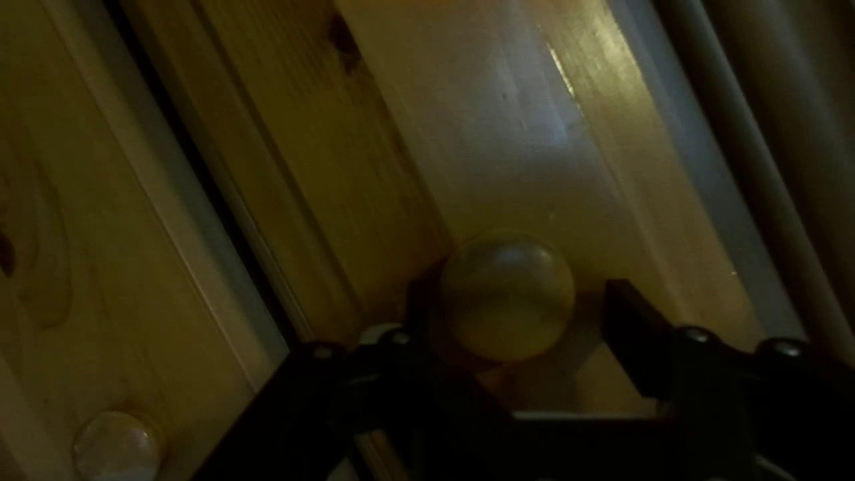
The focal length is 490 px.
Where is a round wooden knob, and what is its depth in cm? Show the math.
Pixel: (117, 451)
Endpoints: (73, 446), (162, 446)
Size in the image = 162 - 73 = 89 px
Actual size ≈ 4.2 cm
Depth = focal length · actual size / size in the image = 490 · 4.2 / 89 = 23.1 cm
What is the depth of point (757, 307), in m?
0.221
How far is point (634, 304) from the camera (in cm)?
14.4
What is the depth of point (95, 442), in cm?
23.7
